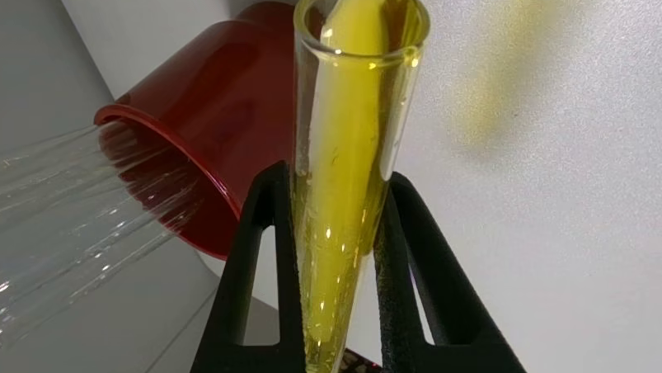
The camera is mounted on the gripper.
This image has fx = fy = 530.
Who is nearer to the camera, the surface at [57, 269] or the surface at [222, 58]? surface at [222, 58]
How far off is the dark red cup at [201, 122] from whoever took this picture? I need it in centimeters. 18.5
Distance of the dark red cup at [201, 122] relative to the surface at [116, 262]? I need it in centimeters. 32.7
